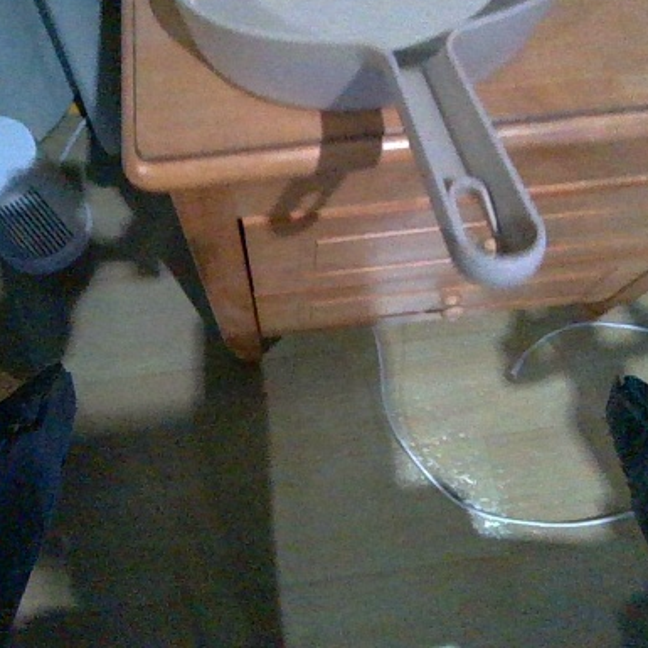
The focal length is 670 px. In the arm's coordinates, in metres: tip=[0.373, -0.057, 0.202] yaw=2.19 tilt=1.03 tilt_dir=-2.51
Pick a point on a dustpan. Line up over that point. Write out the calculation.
Dustpan: at (399, 0)
Where the gripper would land: (287, 588)
Offset right in the image ~ 0.056 m
Offset up in the image ~ 0.284 m
Image right, in the arm's axes = (cos(yaw), sin(yaw)) = (cos(2.19), sin(2.19)) = (-0.580, 0.814)
Image up, in the arm's axes = (-sin(yaw), cos(yaw)) = (-0.814, -0.580)
Move = offset right * image right + offset up * image up = 0.056 * (-0.580, 0.814) + 0.284 * (-0.814, -0.580) = (-0.264, -0.119) m
New position = tip + move = (0.373, -0.057) + (-0.264, -0.119) = (0.109, -0.176) m
Length of the move = sqrt((-0.264)**2 + (-0.119)**2) = 0.290 m
Lined up before the move (within 0.02 m)? 0.290 >= 0.02, so no
